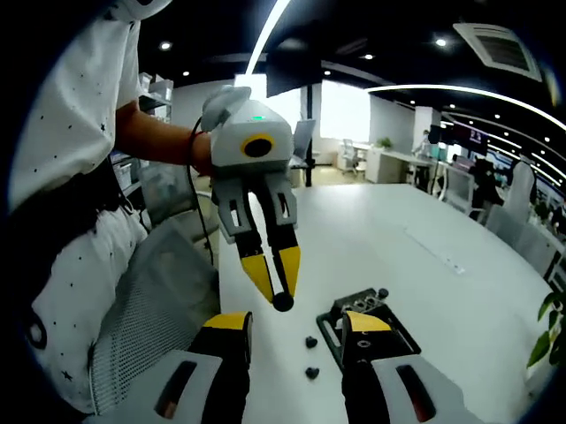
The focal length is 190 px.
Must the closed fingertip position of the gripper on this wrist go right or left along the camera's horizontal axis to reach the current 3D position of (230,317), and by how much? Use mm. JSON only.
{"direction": "left", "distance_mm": 39}

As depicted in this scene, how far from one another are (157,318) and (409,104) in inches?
272.25

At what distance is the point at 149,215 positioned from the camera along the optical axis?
1163 mm

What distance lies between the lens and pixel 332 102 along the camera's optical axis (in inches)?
156.12

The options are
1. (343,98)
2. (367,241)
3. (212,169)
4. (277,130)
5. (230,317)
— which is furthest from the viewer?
(343,98)

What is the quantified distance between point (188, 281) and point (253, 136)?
11.54 inches

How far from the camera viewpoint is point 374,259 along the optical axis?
1.438 ft

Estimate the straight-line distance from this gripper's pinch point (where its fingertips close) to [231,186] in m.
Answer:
0.13

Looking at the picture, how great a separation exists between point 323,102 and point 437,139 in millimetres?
2815

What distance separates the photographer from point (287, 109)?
3.82 meters

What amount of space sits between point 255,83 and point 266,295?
4597 millimetres

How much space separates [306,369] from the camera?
0.689ft

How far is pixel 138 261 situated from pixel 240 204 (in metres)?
0.20

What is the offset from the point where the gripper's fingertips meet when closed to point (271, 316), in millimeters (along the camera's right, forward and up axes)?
(-39, 172, -97)

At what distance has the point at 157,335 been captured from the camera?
0.561 ft

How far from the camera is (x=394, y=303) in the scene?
1.027 ft

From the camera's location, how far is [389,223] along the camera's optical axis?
2.009ft

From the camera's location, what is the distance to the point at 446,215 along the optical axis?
0.71 meters

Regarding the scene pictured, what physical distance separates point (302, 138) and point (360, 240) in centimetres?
71.4

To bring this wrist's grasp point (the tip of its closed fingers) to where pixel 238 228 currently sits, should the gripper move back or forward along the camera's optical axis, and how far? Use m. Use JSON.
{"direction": "forward", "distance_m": 0.040}

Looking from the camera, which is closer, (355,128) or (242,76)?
(242,76)

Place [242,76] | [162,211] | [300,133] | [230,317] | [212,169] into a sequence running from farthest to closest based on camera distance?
[242,76] > [162,211] > [300,133] > [212,169] > [230,317]

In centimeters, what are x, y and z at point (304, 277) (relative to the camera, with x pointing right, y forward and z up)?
(2.6, 38.6, -11.2)

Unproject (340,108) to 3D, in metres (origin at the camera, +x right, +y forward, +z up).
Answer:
(1.225, 4.058, 3.009)

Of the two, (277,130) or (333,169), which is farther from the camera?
(333,169)

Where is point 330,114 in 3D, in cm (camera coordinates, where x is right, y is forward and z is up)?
(95.7, 409.6, 279.7)

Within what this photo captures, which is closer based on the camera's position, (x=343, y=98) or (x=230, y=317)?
(x=230, y=317)
